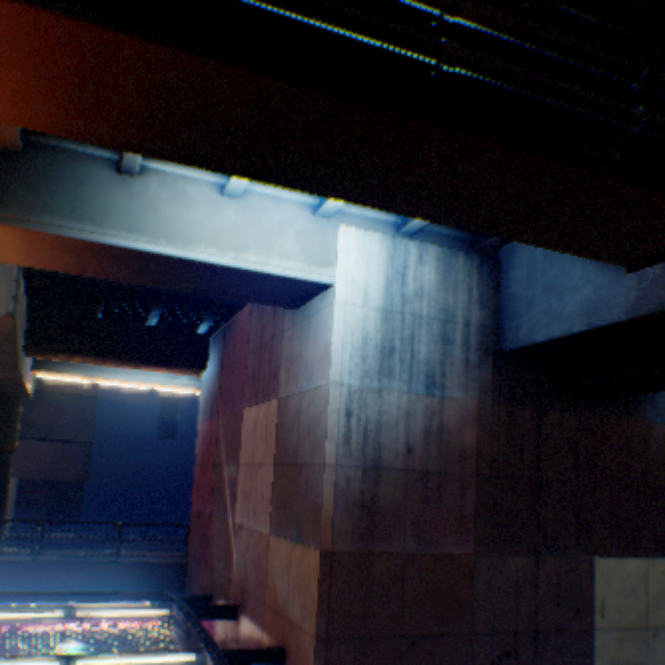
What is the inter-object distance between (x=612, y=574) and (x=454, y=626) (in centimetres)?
402

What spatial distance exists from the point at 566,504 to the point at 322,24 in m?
10.7

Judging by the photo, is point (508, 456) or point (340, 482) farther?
point (508, 456)

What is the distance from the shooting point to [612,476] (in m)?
13.8

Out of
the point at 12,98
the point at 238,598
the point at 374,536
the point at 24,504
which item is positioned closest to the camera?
the point at 12,98

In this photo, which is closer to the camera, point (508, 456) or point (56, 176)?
point (56, 176)

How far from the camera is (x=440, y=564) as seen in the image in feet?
38.7

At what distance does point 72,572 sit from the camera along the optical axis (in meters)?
19.8

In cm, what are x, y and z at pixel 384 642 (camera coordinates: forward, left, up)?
(1106, -93, -561)

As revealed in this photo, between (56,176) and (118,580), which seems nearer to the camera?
(56,176)

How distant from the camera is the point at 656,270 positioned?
32.7ft

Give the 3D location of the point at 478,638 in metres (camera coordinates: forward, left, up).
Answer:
(11.81, -2.79, -5.88)

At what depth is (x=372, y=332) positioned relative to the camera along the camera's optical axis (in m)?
12.2

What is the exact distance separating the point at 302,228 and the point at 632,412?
8.45 meters

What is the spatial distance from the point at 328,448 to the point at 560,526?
5.42m

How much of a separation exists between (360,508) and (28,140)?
8.29 metres

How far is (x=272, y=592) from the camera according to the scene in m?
12.9

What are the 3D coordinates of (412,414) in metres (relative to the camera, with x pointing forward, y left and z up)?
(12.18, -1.51, -1.60)

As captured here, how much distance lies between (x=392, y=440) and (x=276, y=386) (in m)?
3.68

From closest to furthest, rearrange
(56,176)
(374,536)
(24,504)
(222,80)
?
1. (222,80)
2. (56,176)
3. (374,536)
4. (24,504)

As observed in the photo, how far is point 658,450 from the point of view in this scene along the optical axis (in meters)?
14.5

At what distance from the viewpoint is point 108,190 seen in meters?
10.8

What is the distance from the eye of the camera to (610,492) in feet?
45.0
